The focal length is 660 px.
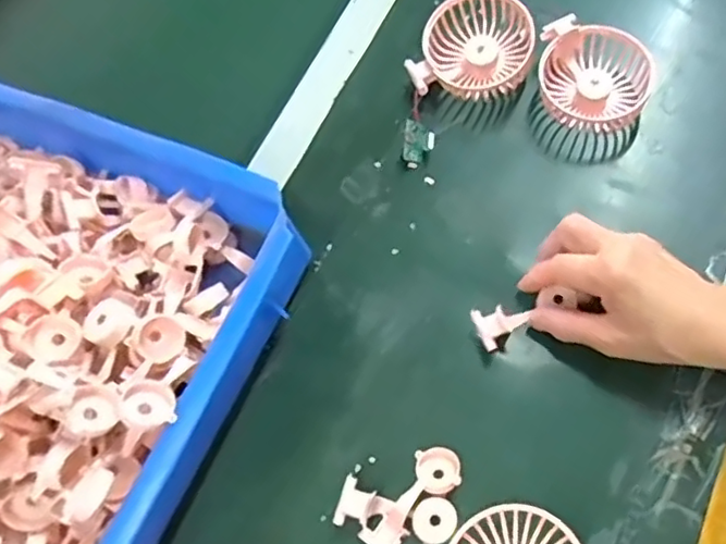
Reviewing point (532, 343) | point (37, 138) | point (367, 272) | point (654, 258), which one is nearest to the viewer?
point (654, 258)

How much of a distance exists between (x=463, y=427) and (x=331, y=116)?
0.914 ft

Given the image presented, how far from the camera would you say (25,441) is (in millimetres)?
432

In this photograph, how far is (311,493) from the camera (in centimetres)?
45.1

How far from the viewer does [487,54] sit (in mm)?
535

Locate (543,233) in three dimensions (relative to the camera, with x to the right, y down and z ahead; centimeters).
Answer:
(13.9, -3.0, 48.5)

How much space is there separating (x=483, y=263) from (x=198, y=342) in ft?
0.67

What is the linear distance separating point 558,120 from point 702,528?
31.9 centimetres

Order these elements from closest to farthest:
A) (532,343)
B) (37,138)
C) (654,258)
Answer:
1. (654,258)
2. (532,343)
3. (37,138)

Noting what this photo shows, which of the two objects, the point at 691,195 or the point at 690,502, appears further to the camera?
the point at 691,195

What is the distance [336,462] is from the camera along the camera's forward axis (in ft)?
1.49

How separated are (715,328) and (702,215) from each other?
0.433 feet

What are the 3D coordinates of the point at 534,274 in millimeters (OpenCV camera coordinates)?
(122, 2, 446)

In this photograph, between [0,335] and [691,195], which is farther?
[691,195]

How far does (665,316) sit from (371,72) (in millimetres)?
329

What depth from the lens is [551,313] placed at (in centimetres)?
43.8

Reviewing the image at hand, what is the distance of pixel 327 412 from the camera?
0.47 meters

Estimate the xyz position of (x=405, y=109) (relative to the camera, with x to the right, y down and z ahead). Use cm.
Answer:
(3.8, -13.4, 54.8)

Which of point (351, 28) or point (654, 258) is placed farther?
point (351, 28)

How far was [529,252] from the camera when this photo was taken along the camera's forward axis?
0.49m

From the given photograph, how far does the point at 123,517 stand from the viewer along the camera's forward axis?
0.41m

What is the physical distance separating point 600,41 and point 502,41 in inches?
3.29

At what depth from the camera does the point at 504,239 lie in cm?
49.0
